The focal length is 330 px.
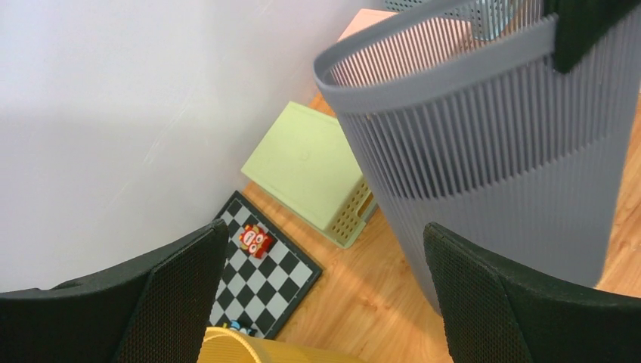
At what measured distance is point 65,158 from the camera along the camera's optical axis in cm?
52.9

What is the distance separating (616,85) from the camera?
209 mm

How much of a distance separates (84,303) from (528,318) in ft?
0.303

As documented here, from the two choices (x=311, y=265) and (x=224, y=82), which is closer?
(x=311, y=265)

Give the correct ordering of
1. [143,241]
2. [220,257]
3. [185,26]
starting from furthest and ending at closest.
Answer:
[143,241] > [185,26] > [220,257]

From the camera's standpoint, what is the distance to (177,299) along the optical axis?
3.93 inches

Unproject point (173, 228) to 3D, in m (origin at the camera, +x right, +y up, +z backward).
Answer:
(-0.337, -0.097, -0.717)

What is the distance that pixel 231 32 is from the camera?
2.023ft

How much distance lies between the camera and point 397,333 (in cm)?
49.9

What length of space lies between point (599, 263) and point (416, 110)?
29.0 cm

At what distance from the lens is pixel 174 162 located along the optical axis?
2.152 ft

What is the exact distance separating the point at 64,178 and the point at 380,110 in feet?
1.900

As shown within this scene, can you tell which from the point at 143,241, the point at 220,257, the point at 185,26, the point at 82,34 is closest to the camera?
the point at 220,257

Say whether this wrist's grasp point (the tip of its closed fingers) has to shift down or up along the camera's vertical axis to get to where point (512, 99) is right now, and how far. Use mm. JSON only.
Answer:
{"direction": "up", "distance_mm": 72}

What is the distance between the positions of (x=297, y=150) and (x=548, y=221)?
0.457 meters

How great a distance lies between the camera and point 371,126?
8.85 inches

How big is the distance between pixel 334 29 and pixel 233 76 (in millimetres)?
277

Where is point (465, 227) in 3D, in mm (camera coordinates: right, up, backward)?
(114, -35, -267)

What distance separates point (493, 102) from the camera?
20.2cm

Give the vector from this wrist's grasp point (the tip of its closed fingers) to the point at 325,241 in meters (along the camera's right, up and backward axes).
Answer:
(-0.001, -0.090, -0.478)

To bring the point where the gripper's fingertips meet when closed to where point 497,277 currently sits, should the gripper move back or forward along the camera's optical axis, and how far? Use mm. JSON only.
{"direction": "back", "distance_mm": 64}

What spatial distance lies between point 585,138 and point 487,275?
0.662ft

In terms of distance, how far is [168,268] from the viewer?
9.4 centimetres

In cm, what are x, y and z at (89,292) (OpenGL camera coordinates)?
(-4.8, -2.2, -6.6)

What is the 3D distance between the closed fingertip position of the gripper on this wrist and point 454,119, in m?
0.117

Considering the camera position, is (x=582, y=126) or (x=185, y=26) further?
(x=185, y=26)

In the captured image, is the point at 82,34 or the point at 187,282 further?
the point at 82,34
